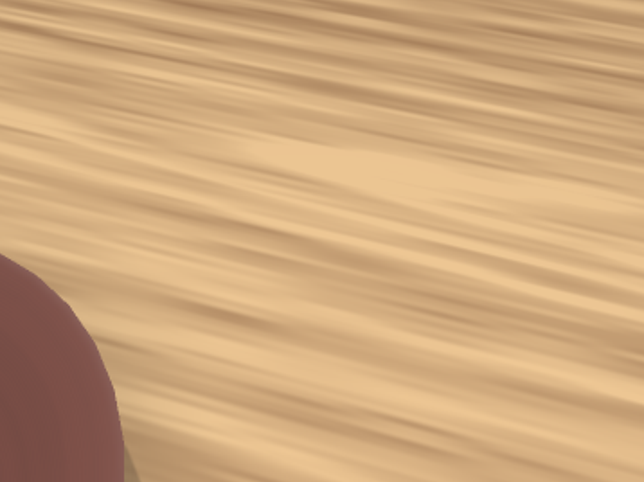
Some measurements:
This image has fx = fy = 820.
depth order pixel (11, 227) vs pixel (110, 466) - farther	pixel (11, 227)
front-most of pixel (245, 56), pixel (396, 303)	pixel (396, 303)
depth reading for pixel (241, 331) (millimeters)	219
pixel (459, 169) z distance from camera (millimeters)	246
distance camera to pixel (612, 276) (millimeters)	222
